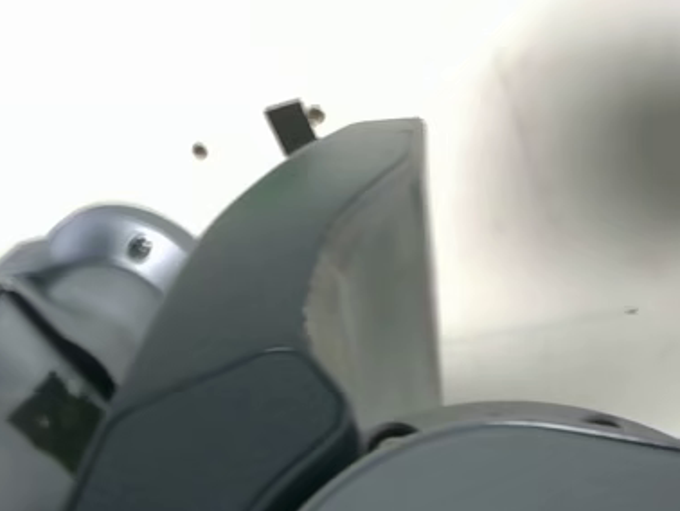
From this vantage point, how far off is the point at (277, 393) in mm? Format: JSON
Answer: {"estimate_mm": 74}
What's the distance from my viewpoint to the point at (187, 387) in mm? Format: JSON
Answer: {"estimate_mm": 78}
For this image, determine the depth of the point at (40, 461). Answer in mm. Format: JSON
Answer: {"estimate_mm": 309}
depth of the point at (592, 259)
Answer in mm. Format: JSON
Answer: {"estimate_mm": 329}
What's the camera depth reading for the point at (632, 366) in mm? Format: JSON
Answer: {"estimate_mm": 358}
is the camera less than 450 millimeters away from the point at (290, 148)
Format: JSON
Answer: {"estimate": true}
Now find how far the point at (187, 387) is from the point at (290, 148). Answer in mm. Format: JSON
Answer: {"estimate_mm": 264}
